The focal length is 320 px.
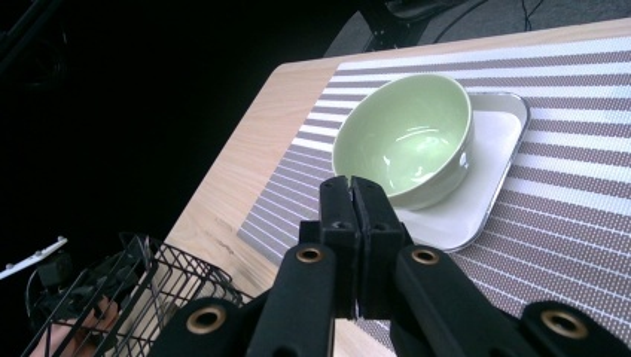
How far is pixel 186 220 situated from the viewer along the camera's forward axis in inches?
22.04

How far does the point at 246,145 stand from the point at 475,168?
38.4 cm

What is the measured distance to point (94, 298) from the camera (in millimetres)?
316

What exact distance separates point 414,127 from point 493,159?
2.96 inches

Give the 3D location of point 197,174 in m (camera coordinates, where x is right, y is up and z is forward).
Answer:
(-0.442, 0.018, 1.220)

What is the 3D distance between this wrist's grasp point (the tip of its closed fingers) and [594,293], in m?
0.185

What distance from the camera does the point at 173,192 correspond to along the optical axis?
3.852 feet

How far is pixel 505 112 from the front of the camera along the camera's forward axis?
0.278 meters

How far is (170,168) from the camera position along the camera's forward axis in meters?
1.152

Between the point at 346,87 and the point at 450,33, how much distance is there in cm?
122.7

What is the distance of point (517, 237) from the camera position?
0.230 m

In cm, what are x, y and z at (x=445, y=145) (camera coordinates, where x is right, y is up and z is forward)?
(11.9, 3.1, 29.0)

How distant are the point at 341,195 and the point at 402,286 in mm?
37

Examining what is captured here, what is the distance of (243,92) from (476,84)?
1105 mm

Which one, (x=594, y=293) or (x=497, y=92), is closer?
(x=594, y=293)

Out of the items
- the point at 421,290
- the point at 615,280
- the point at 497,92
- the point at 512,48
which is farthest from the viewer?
the point at 512,48

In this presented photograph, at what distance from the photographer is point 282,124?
0.515 metres

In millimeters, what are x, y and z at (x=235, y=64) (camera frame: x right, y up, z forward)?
(-304, 447, 1253)

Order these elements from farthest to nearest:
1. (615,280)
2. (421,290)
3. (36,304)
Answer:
(36,304) > (615,280) > (421,290)

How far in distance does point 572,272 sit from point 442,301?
0.203 meters

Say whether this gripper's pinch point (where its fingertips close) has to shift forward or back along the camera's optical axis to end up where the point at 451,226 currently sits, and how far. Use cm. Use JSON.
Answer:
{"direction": "forward", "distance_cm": 14.8}

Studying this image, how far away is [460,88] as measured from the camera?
0.790 feet

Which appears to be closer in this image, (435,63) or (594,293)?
(594,293)

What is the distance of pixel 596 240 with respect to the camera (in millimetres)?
202

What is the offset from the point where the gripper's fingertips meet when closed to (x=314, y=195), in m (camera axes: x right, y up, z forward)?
(-0.008, -0.011, 0.271)

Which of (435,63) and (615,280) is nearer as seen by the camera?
(615,280)

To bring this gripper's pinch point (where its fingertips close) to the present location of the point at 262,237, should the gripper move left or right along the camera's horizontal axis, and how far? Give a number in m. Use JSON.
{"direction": "left", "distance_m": 0.074}
